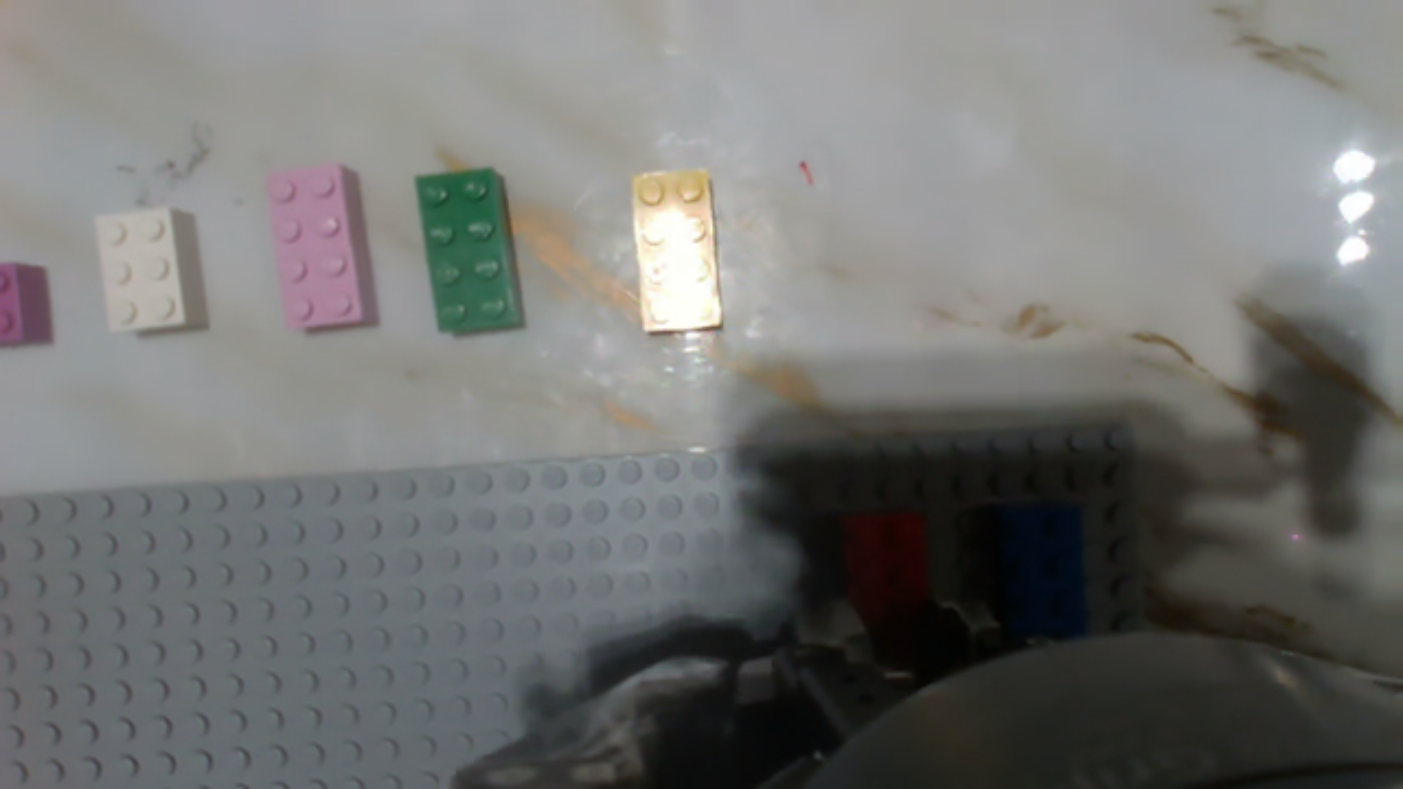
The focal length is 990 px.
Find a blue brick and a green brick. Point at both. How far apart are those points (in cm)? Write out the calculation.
Blue brick: at (1035, 564), depth ≈ 20.4 cm
Green brick: at (468, 248), depth ≈ 20.4 cm
Offset across the image ≈ 13.3 cm
Depth offset = 20.4 - 20.4 = 0.0 cm
Distance = √(offset across the image² + depth offset²) = √(13.3² + 0.0²) = 13.3 cm
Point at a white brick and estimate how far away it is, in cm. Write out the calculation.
Location: (150, 268)
Opposite edges: (143, 211), (158, 329)
Apparent span = √((158 - 143)² + (329 - 211)²) = 119 px
Physical span ≈ 2.4 cm
Distance = focal length × physical span / apparent span = 990 × 2.4 / 119 = 20.0 cm
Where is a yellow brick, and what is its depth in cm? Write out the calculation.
Location: (678, 250)
Opposite edges: (669, 172), (682, 332)
Apparent span = √((682 - 669)² + (332 - 172)²) = 161 px
Physical span ≈ 3.3 cm
Distance = focal length × physical span / apparent span = 990 × 3.3 / 161 = 20.3 cm
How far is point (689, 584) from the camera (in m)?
0.213
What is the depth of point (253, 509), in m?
0.211
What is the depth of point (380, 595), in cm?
21.2
